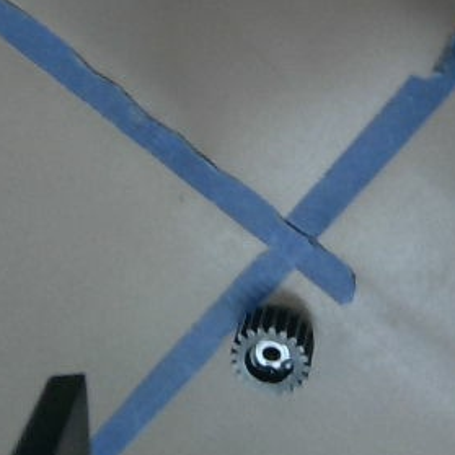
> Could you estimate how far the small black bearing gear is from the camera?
roughly 22.9 cm
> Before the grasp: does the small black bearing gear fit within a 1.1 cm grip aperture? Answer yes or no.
no
